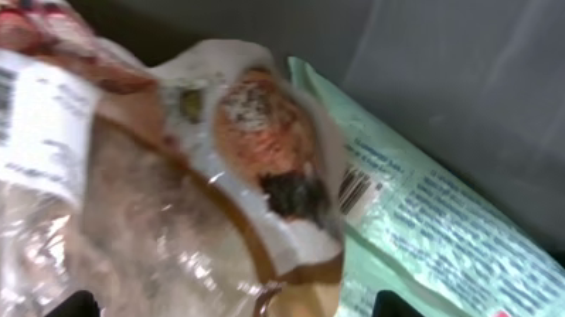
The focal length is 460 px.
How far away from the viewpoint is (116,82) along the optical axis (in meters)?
0.120

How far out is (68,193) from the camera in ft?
0.416

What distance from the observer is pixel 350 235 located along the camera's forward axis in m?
0.128

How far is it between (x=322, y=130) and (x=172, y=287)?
0.184 feet

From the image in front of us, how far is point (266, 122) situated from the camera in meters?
0.110

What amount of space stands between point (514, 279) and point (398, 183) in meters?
0.035

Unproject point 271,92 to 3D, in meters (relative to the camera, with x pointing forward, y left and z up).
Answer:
(0.111, 0.003, 0.016)

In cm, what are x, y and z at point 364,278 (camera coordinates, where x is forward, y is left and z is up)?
(13.0, -2.2, -3.3)

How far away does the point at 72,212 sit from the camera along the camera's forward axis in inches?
5.00

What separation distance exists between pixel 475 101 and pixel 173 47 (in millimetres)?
92

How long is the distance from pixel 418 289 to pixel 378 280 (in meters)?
0.010

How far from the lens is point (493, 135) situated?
13.6 cm

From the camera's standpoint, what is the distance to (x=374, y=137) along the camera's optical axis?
122 mm

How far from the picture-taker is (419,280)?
0.413ft

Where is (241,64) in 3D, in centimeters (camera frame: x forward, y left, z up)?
(11.6, 1.1, 2.4)

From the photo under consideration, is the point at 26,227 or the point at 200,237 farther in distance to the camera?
the point at 26,227

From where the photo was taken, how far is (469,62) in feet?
0.437

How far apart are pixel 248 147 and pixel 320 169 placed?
19 millimetres

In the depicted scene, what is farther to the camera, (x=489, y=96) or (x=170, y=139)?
(x=489, y=96)

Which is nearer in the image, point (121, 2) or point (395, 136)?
point (395, 136)
